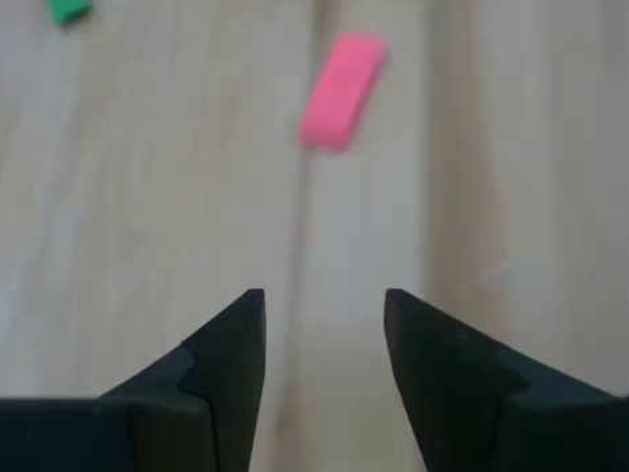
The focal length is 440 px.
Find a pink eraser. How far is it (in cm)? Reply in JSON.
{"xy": [354, 62], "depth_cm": 17.6}
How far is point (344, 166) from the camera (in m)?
0.170
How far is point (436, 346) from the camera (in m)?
0.077
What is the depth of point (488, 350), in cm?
7.2
